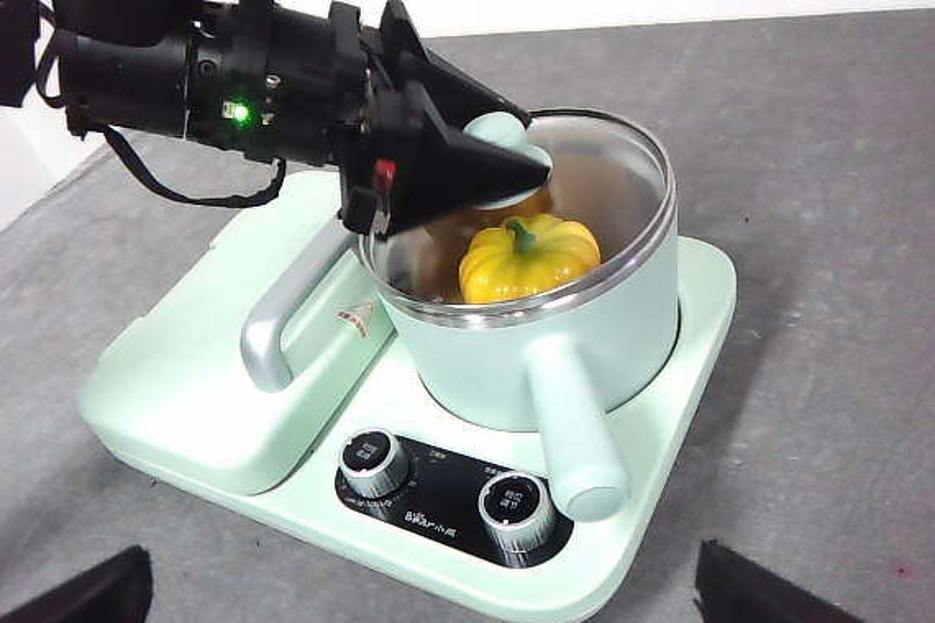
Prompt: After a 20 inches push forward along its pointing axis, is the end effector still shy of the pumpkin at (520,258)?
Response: no

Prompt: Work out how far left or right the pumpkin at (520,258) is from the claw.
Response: 5 centimeters right, roughly.

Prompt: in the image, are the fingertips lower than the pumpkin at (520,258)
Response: Yes.

